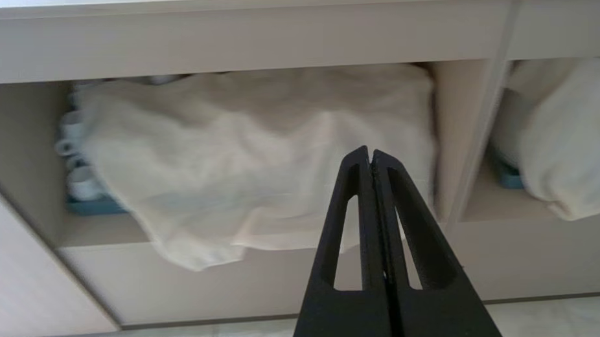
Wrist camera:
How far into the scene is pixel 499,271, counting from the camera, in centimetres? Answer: 100.3 cm
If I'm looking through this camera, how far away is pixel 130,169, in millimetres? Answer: 864 mm
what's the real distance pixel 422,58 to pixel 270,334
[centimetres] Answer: 84.1 cm
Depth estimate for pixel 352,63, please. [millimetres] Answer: 596 mm
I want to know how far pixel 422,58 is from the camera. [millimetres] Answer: 590 mm
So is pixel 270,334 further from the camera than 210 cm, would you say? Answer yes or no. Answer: no
